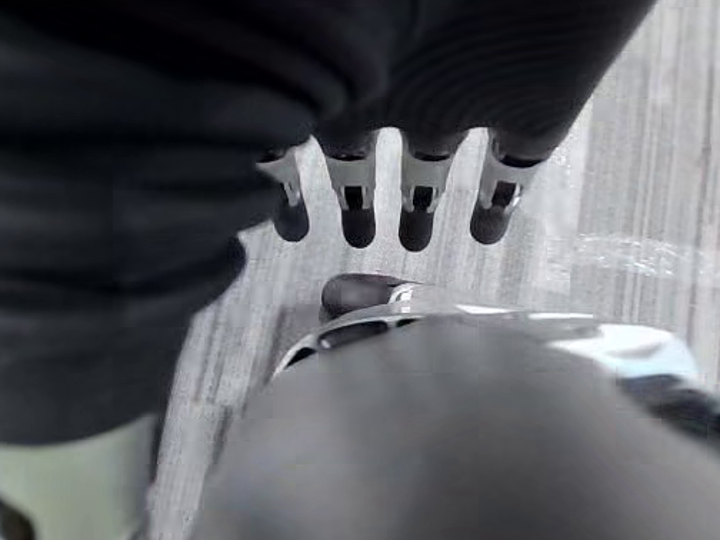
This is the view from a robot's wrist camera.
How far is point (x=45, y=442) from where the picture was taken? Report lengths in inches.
That's 3.2 in.
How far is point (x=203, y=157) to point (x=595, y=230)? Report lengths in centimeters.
About 65.7 cm, straight-line.
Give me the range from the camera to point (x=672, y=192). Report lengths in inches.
Its depth is about 24.5 in.
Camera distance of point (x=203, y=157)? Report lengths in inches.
Depth: 2.2 in.
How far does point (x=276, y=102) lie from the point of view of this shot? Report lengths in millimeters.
That's 55 mm.
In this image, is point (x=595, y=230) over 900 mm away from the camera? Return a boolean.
false
